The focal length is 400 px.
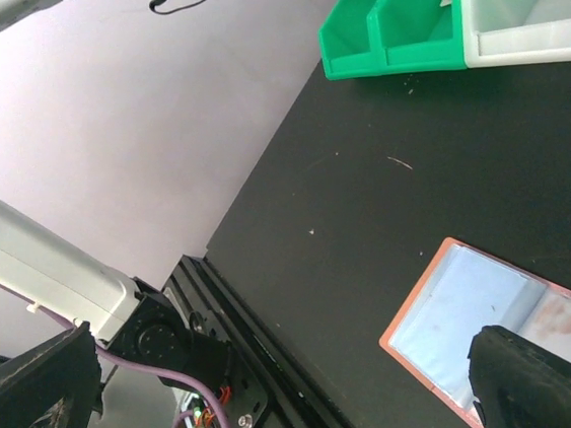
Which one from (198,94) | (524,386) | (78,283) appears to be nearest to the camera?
(524,386)

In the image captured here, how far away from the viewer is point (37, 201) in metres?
0.609

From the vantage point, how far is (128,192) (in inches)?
26.29

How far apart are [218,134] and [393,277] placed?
46.4cm

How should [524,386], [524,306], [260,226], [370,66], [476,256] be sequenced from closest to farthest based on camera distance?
[524,386]
[524,306]
[476,256]
[370,66]
[260,226]

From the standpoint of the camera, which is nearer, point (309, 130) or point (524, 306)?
point (524, 306)

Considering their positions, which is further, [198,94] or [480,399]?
[198,94]

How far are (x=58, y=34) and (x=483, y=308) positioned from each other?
64.5 centimetres

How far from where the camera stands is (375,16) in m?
0.443

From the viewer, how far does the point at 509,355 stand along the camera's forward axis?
7.9cm

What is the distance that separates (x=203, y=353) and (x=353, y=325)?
16.6 cm

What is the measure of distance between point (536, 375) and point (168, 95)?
2.213ft

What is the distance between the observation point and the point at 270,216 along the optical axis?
57.0 cm

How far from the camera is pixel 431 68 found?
1.344 ft

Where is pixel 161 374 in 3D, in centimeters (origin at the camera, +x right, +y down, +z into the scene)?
(-12.1, 15.7, 38.3)

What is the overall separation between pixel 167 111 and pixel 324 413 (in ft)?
1.729

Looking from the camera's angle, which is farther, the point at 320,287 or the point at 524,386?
the point at 320,287

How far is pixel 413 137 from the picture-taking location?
0.422 metres

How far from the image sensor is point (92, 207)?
2.126ft

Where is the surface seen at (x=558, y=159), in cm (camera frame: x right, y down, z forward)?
(19.9, -4.0, 29.3)

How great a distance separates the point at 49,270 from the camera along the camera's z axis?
0.339 meters

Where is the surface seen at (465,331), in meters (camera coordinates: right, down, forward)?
(0.122, 0.080, 0.274)

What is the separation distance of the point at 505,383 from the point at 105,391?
77.2 cm
